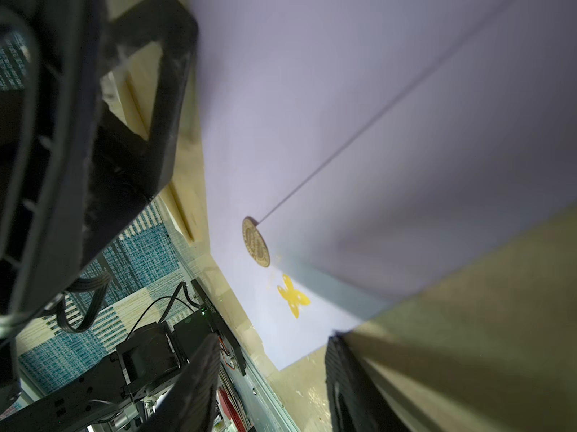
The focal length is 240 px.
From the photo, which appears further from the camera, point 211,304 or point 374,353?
point 211,304

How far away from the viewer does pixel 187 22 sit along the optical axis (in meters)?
0.077

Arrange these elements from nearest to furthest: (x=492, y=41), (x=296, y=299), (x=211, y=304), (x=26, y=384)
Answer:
1. (x=492, y=41)
2. (x=296, y=299)
3. (x=211, y=304)
4. (x=26, y=384)

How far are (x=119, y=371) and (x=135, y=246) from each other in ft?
1.198

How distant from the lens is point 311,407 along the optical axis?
0.540ft

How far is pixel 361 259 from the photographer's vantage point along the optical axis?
0.226ft

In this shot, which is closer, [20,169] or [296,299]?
[20,169]

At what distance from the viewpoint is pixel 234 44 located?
0.226 feet

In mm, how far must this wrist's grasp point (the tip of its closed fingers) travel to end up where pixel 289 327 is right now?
44

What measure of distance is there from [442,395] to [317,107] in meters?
0.076

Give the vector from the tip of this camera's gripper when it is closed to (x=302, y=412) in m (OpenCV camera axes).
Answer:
(0.016, 0.089, 0.090)

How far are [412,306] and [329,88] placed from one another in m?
0.052

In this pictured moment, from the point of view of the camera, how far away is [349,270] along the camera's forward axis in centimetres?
7.5

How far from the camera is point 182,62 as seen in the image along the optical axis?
8.6 centimetres

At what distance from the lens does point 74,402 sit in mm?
277

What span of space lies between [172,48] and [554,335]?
0.118 m

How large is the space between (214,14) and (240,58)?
0.053ft

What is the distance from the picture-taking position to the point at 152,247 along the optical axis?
0.634 metres

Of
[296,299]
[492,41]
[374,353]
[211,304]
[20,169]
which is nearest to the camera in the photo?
[492,41]

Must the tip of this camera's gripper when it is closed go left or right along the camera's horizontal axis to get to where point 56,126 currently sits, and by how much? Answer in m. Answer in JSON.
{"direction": "left", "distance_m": 0.047}

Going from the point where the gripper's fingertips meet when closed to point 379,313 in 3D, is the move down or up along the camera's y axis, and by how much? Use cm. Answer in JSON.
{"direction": "up", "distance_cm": 2.3}

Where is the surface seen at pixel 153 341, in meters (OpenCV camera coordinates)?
(-0.201, 0.174, 0.349)

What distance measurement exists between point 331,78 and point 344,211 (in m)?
0.030

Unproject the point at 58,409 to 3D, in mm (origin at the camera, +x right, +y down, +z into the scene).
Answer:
(-269, 211, 269)

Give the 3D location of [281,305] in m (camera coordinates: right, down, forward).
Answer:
(-0.004, 0.045, 0.133)

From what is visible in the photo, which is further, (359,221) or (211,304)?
(211,304)

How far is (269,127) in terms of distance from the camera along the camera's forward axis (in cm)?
7.2
